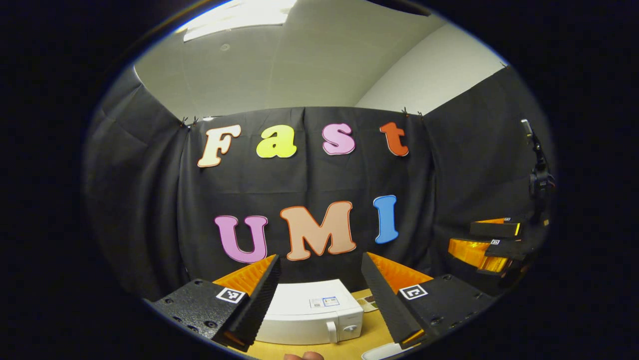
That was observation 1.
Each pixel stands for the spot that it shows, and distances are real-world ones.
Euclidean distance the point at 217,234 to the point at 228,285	79.9 centimeters.
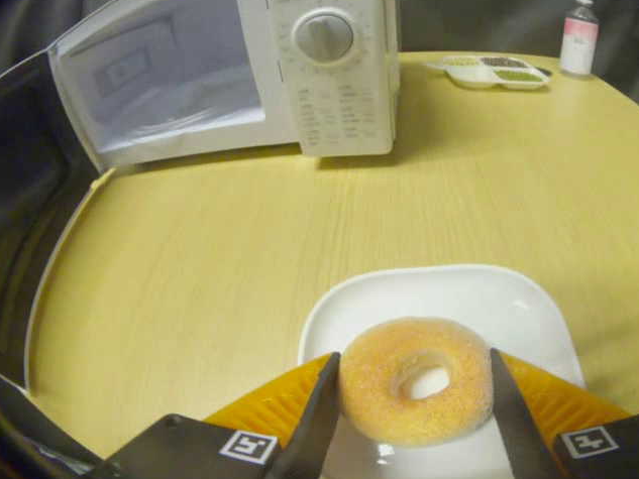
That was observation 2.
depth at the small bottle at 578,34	29.0 centimeters.
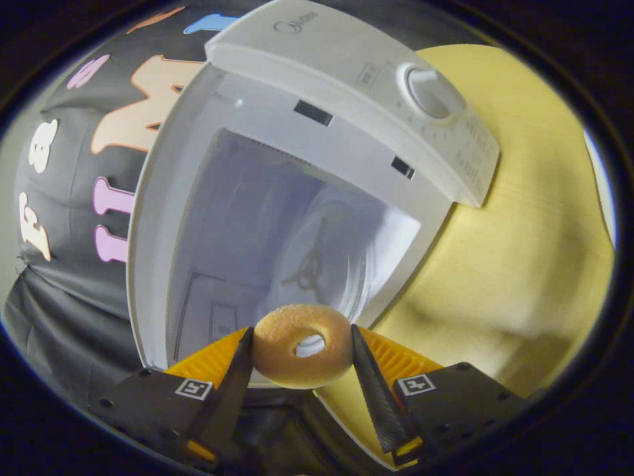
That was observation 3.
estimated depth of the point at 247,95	8.2 centimeters.
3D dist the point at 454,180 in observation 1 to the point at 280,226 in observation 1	98.9 centimeters.
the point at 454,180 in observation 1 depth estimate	67.1 centimeters.
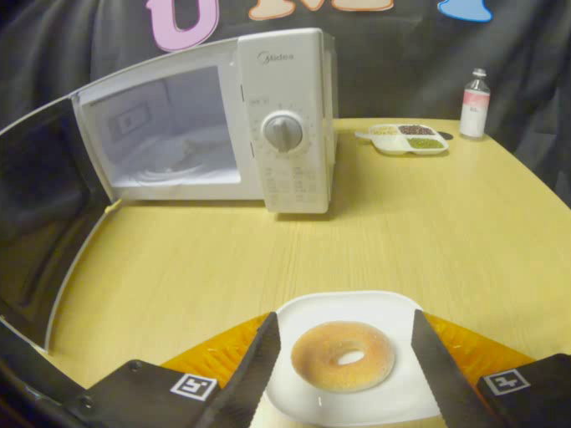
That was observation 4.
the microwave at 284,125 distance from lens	25.8 centimeters.
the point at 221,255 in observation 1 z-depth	65.2 centimeters.
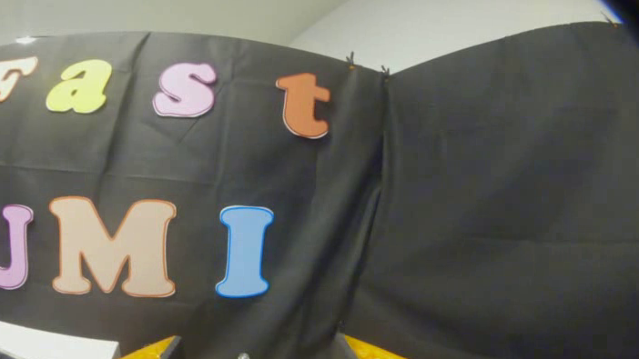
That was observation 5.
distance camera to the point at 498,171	66.7 centimeters.
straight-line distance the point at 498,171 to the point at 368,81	65.3 centimeters.
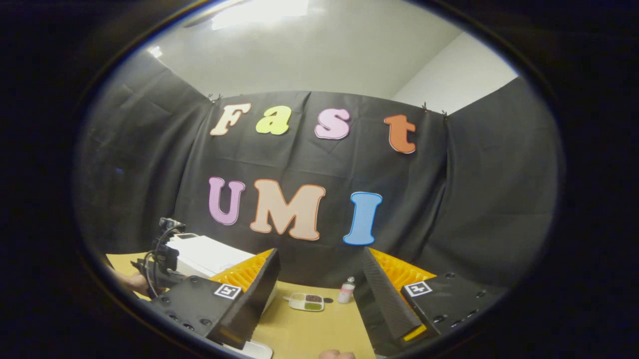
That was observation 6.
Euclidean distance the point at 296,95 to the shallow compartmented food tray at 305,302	128.1 centimeters.
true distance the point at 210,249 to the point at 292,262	41.4 centimeters.
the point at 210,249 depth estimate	47.2 centimeters.
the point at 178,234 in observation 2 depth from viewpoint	27.8 centimeters.
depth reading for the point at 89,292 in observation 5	53.8 centimeters.
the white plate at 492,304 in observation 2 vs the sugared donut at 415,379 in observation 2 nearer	The sugared donut.
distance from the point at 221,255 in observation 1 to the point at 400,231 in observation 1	98.2 centimeters.
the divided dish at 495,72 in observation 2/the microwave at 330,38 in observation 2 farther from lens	The divided dish.
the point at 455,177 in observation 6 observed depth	62.2 centimeters.
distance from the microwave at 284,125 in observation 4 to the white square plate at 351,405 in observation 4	29.1 centimeters.
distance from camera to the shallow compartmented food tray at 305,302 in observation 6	52.6 centimeters.
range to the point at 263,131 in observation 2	31.7 centimeters.
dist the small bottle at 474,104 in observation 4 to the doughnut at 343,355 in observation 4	58.5 centimeters.
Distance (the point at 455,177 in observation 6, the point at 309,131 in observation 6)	83.8 centimeters.
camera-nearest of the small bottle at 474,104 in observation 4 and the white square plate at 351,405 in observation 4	The white square plate.
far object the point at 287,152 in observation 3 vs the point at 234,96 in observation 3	The point at 287,152 in observation 3.
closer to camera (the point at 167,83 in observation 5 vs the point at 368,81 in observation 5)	The point at 167,83 in observation 5.
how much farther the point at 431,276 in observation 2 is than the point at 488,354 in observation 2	5.9 centimeters.
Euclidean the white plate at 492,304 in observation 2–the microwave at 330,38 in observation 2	22.4 centimeters.
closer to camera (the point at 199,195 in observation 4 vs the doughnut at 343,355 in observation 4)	The doughnut at 343,355 in observation 4.
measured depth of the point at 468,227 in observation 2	20.5 centimeters.
